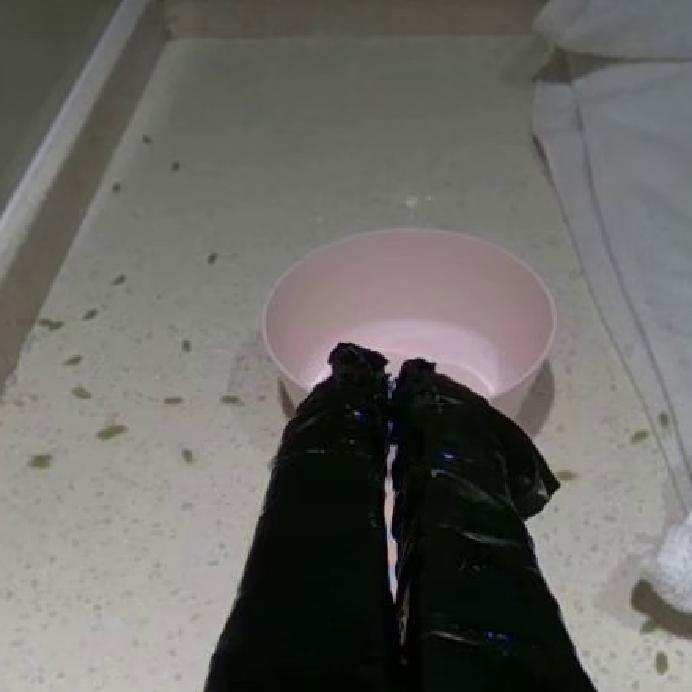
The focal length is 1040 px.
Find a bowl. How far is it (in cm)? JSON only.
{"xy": [409, 294], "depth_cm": 46.2}
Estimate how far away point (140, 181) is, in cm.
58.1
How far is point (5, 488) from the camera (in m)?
0.424
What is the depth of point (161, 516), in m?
0.408
